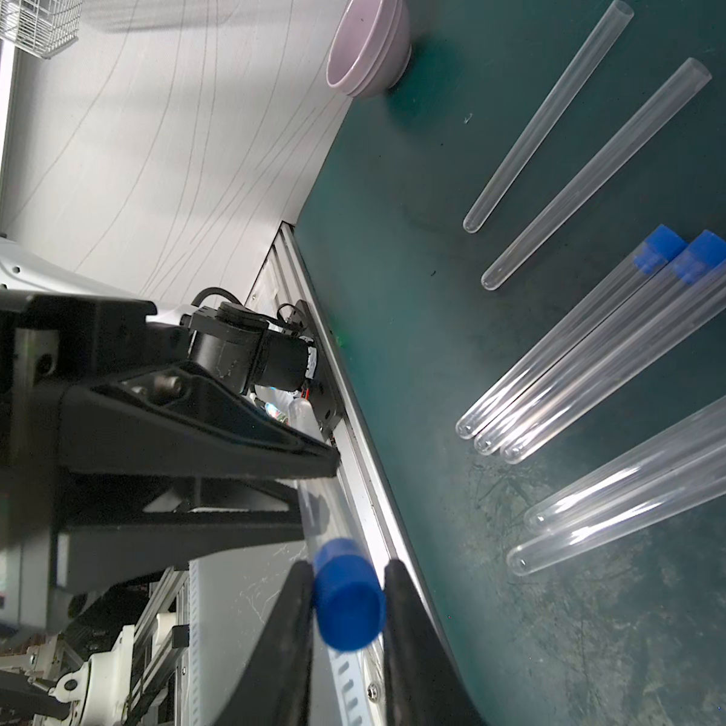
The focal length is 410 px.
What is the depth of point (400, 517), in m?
0.318
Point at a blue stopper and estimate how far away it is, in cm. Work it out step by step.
Location: (347, 591)
Opposite edges: (313, 601), (379, 587)
Apparent size = √((379 − 313)² + (601 − 587)²) = 67 px
True size ≈ 1.4 cm
Distance = focal length × true size ÷ apparent size = 410 × 1.4 ÷ 67 = 8.6 cm
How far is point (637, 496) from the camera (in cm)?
19.3
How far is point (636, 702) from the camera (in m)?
0.177
